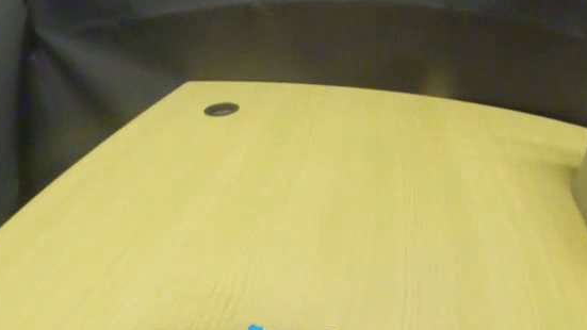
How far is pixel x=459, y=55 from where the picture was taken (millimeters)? 499
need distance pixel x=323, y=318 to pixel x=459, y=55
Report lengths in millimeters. 505
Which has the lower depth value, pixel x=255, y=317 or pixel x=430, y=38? pixel x=255, y=317
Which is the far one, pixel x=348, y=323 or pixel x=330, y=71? pixel x=330, y=71
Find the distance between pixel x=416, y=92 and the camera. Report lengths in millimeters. 571
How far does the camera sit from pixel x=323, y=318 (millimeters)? 216
